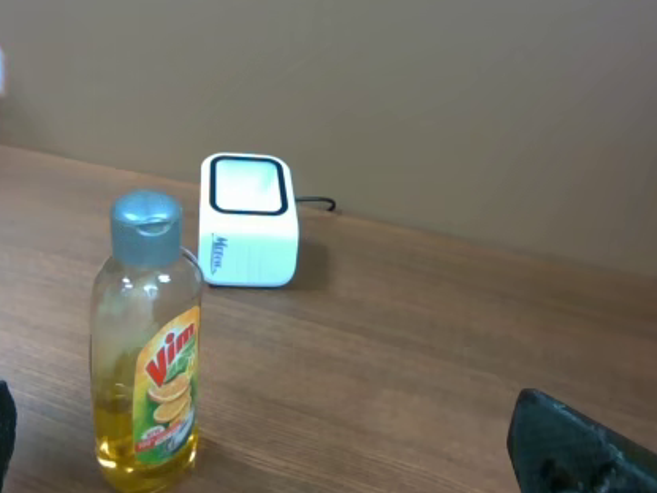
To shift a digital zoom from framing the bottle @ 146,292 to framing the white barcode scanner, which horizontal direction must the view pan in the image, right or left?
Right

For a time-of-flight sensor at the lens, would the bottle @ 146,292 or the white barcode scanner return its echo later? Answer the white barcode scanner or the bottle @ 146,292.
The white barcode scanner

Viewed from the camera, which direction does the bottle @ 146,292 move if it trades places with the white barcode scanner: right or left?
Right

